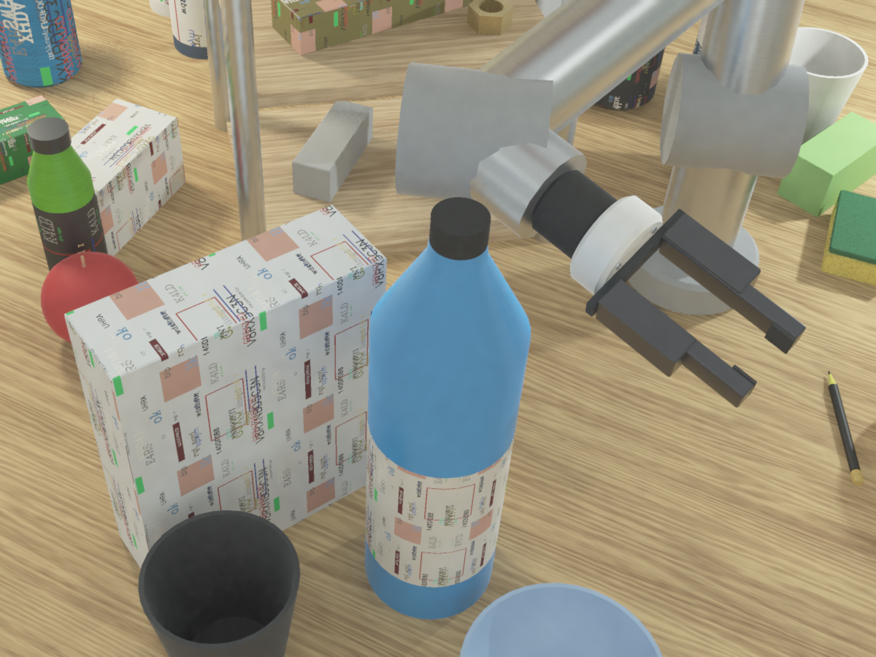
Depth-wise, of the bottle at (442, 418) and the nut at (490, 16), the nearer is the bottle.
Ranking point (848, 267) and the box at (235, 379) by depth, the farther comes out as point (848, 267).
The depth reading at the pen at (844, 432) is 87.8 centimetres.
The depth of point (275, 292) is 64.9 centimetres.
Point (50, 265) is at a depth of 92.4 centimetres.
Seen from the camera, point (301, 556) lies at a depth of 78.1 centimetres.
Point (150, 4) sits 126.2 centimetres from the camera.
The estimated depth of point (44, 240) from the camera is 90.6 centimetres.
